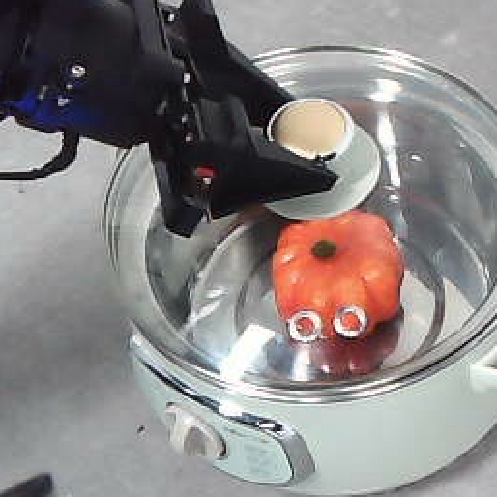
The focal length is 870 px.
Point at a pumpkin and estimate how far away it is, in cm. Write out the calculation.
Position in the image: (335, 267)
Endpoints: (272, 294), (405, 265)
Span in the image = √((405 − 272)² + (294 − 265)²) = 136 px
Real span ≈ 8.0 cm
Depth = focal length × real span ÷ span in the image = 870 × 8.0 ÷ 136 = 51.2 cm
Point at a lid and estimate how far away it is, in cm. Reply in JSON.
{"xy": [393, 198], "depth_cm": 57.6}
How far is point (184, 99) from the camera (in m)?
0.397
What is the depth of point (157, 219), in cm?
51.8
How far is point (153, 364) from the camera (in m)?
0.461
